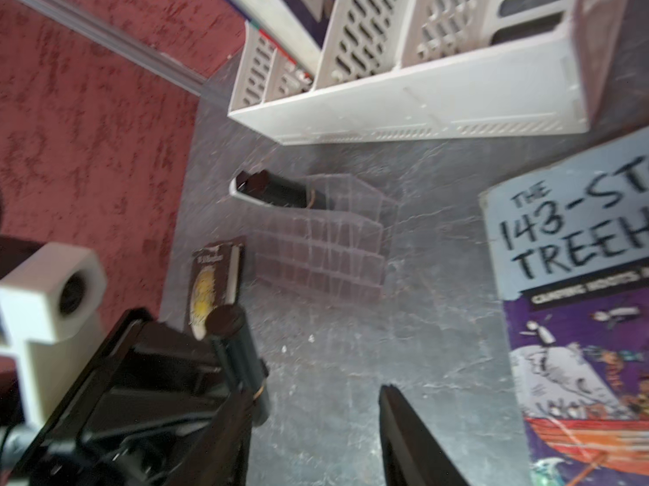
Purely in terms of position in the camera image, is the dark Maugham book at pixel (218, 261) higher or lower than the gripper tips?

The dark Maugham book at pixel (218, 261) is higher in the camera image.

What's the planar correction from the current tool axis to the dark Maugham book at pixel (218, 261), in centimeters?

It's 14.7 cm left and 14.6 cm down.

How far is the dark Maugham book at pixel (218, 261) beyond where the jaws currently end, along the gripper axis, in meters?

Approx. 0.332 m.

